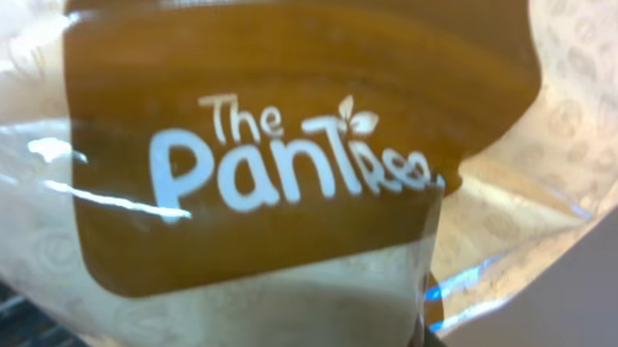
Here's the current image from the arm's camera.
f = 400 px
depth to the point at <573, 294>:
0.27 m.
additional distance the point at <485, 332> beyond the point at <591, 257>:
0.09 m.
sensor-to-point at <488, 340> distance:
0.35 m.
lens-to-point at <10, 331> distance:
0.40 m.
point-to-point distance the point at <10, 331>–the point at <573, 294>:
0.52 m.
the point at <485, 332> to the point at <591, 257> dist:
0.13 m.
